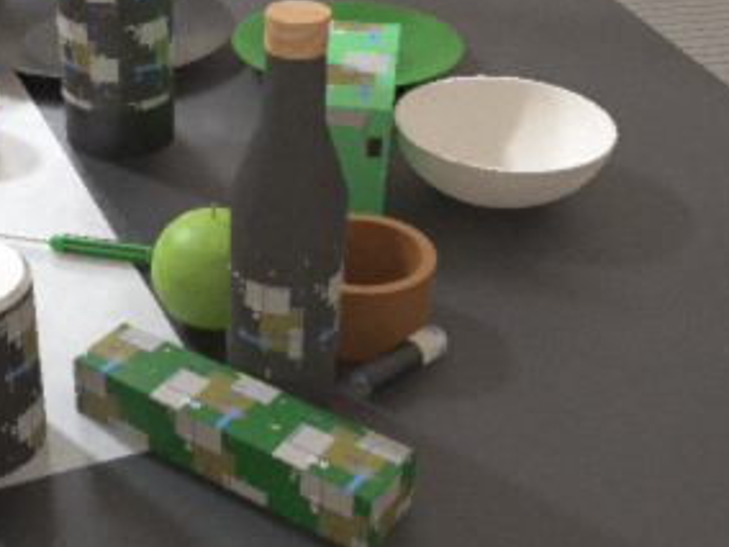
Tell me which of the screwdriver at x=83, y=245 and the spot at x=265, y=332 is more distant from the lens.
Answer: I think the screwdriver at x=83, y=245.
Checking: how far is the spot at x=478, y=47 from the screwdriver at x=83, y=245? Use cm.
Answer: That's roughly 50.1 cm.
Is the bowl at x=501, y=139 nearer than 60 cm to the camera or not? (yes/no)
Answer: no
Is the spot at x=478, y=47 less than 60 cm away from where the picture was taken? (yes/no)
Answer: no
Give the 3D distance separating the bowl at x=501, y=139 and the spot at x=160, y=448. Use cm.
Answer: The distance is about 43.6 cm.
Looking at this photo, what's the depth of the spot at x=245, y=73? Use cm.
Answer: Its depth is about 105.4 cm.
